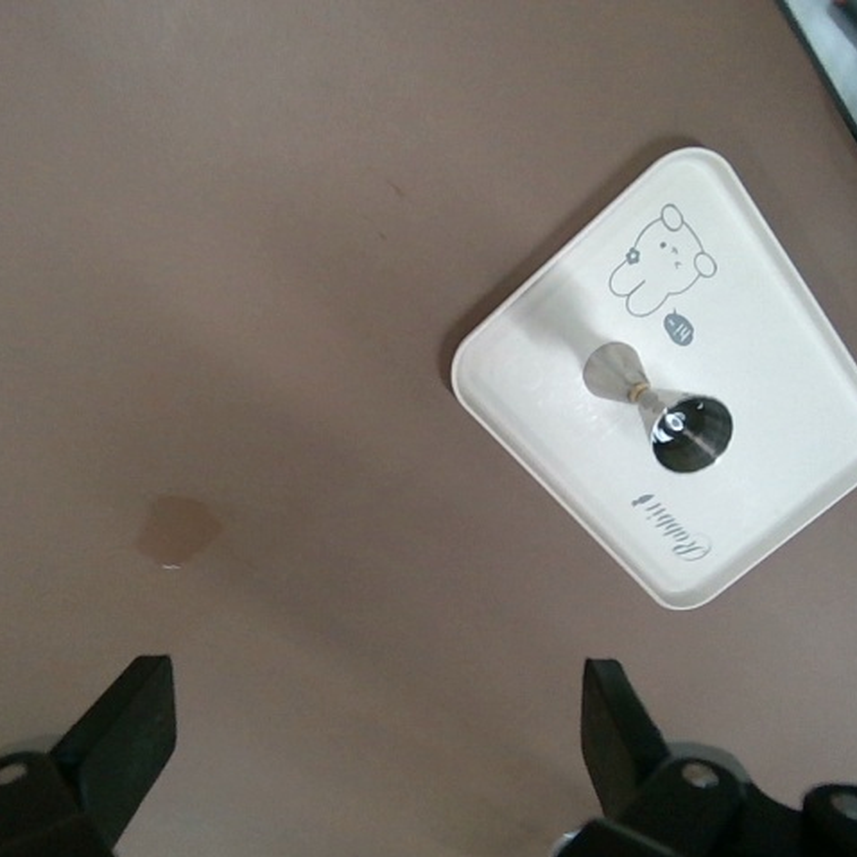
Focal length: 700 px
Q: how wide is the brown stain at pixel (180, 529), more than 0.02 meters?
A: yes
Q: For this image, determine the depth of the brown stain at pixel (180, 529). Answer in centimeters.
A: 48.6
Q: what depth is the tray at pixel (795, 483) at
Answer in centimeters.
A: 54.2
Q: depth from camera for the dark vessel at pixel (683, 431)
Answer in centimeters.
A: 37.6
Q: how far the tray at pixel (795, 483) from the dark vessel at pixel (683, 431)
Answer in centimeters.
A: 22.8
